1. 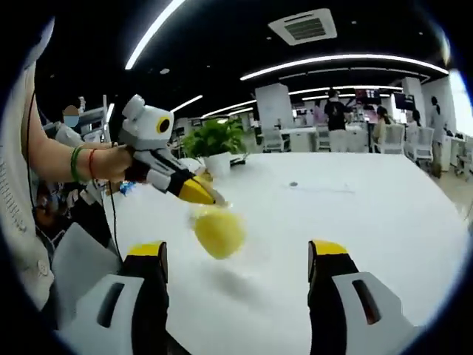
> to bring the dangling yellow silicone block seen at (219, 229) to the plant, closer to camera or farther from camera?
farther
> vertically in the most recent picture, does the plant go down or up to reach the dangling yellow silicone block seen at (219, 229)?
down
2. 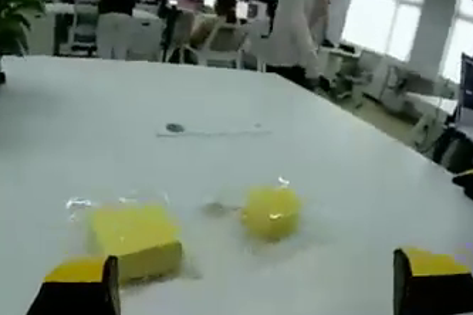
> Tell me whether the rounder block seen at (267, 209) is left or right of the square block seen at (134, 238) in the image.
right
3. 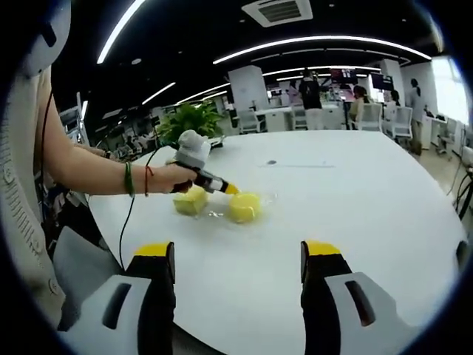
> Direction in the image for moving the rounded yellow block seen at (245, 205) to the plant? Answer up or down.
up
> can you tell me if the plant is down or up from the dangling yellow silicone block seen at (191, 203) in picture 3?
up
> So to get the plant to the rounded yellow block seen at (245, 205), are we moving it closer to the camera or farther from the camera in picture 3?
closer
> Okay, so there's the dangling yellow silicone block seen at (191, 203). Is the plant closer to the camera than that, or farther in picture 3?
farther
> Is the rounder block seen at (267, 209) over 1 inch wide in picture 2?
yep
